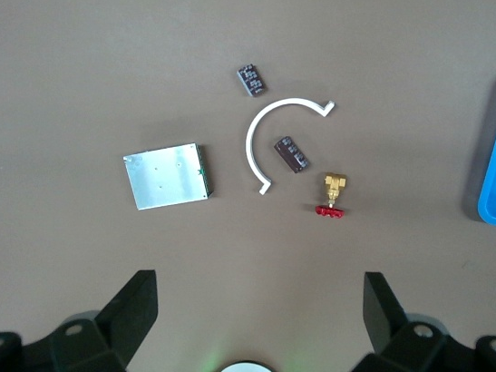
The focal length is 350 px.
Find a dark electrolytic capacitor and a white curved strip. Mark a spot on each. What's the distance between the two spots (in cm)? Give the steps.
Dark electrolytic capacitor: pixel (288, 150), depth: about 59.9 cm
White curved strip: pixel (302, 102), depth: about 58.8 cm
Difference across the image: about 8.3 cm
Depth difference = 59.9 - 58.8 = 1.1 cm
Distance = sqrt(difference across the image^2 + depth difference^2) = sqrt(8.3^2 + 1.1^2) = 8.4 cm
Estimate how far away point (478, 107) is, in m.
0.592
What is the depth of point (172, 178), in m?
0.605
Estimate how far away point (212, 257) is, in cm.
66.8
